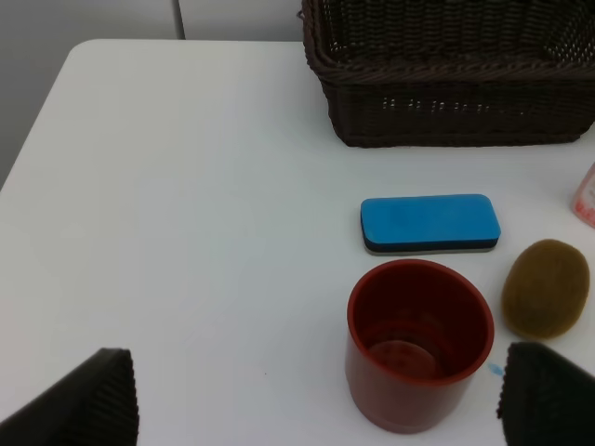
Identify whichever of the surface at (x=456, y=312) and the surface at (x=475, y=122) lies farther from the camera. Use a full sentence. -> For the surface at (x=456, y=312) versus the surface at (x=475, y=122), the deeper object is the surface at (x=475, y=122).
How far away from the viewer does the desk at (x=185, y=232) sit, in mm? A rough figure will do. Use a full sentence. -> The camera's distance to the desk at (x=185, y=232) comes out to 491 mm.
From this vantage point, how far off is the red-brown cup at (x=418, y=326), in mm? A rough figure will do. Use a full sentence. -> The estimated depth of the red-brown cup at (x=418, y=326) from the camera is 406 mm.
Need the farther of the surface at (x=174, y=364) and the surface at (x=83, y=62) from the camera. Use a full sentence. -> Measured from the camera, the farther of the surface at (x=174, y=364) and the surface at (x=83, y=62) is the surface at (x=83, y=62).
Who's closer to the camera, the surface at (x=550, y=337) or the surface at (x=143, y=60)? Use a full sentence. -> Comparing the surface at (x=550, y=337) with the surface at (x=143, y=60), the nearer to the camera is the surface at (x=550, y=337).
